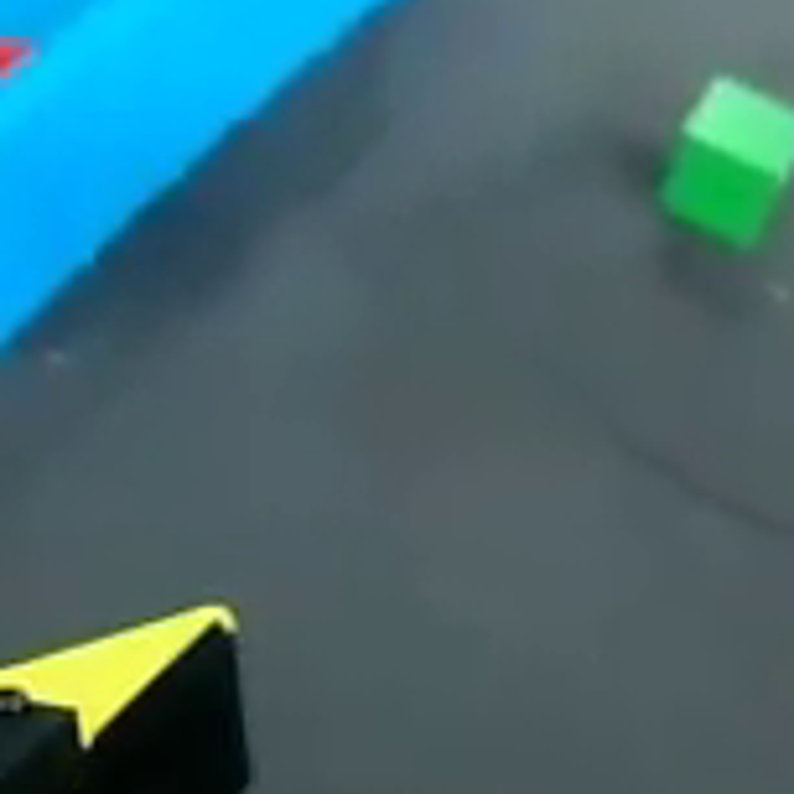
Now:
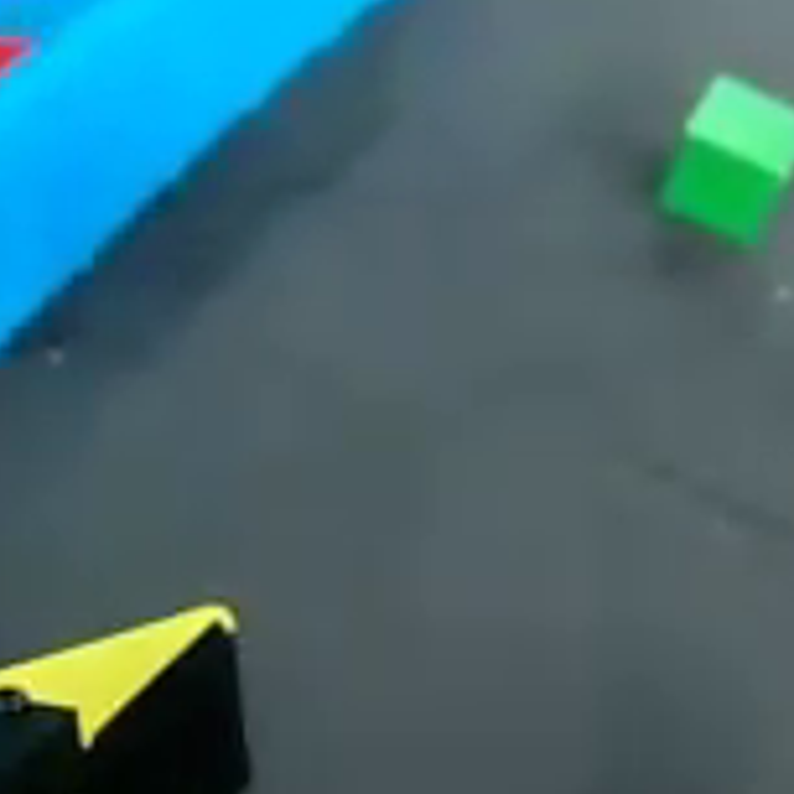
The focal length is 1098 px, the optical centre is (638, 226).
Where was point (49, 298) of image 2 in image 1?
[49, 300]
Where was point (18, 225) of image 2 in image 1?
[19, 228]
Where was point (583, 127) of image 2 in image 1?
[582, 130]
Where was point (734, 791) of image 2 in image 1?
[731, 791]
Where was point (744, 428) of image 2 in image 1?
[743, 429]
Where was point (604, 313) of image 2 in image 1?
[603, 316]
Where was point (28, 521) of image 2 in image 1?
[29, 522]
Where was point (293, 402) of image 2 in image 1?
[293, 403]
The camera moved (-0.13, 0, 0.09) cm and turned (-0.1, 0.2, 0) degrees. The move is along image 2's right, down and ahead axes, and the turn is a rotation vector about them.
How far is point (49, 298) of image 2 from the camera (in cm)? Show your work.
Match in image 1: (49, 300)
Lens distortion: too large to triangulate
Estimated depth ≈ 23.4 cm
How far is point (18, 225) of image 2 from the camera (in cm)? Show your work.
Match in image 1: (19, 228)
Lens distortion: too large to triangulate
Estimated depth ≈ 21.0 cm
